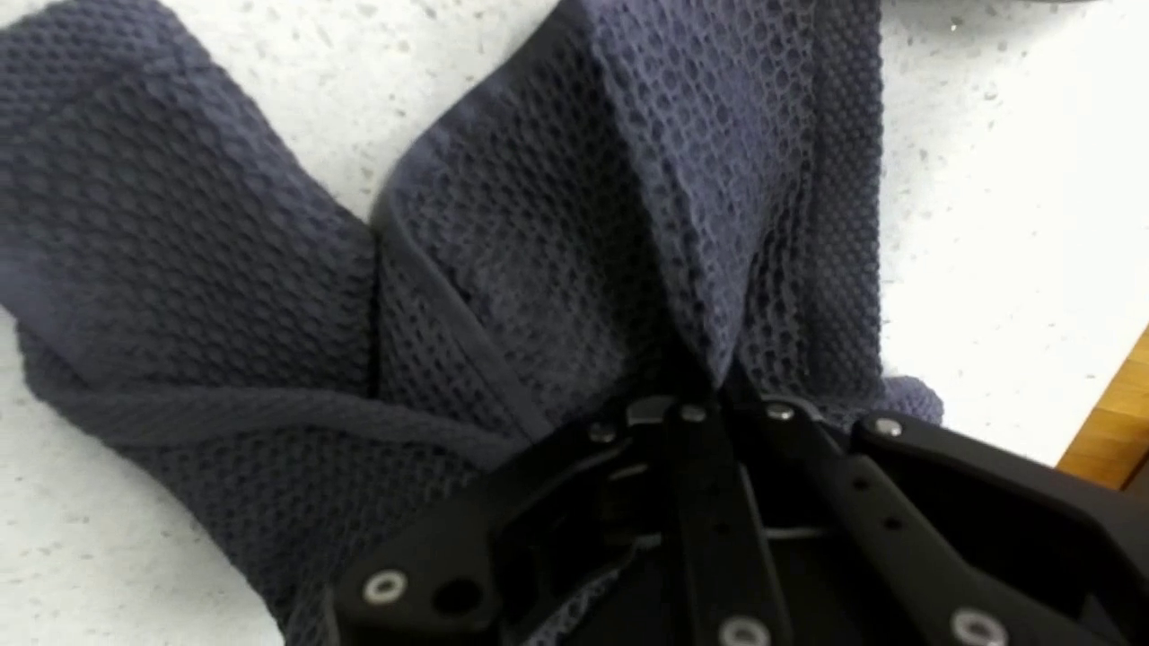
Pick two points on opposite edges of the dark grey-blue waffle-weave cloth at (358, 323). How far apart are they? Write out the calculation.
Real size: about 20.9 cm
Edges: (19, 323), (879, 323)
Apparent size = 879 - 19 = 860 px
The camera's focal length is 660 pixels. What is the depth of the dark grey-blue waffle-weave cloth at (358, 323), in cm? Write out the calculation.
Depth = focal length * real size / apparent size = 660 * 20.9 / 860 = 16.0 cm
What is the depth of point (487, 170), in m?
0.15
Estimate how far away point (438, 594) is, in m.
0.08
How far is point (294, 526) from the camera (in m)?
0.17
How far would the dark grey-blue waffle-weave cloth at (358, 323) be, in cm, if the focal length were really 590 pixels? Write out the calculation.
Depth = focal length * real size / apparent size = 590 * 20.9 / 860 = 14.3 cm
